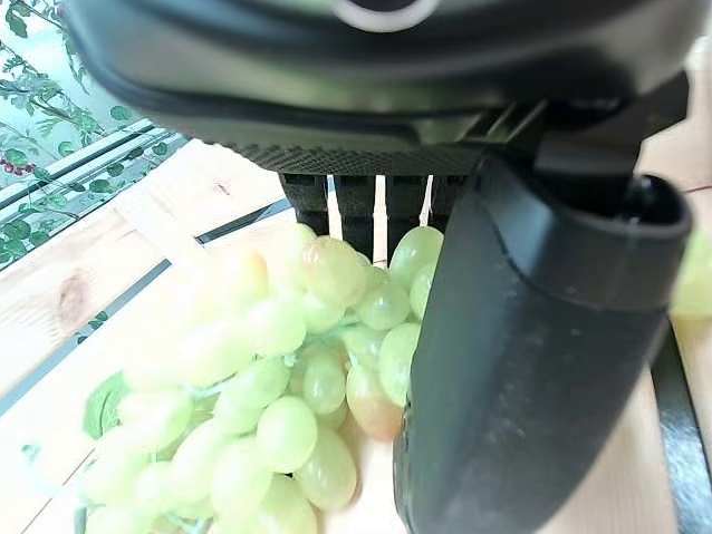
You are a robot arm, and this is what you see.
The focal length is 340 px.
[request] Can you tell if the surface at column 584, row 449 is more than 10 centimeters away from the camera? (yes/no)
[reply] no
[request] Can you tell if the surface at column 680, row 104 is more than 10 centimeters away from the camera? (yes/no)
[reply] no
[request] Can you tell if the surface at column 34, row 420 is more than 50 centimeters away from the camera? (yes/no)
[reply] no
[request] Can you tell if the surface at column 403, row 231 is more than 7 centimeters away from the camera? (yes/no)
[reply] yes
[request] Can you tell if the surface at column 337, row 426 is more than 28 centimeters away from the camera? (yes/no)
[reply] no
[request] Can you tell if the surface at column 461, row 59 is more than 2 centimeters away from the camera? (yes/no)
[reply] yes
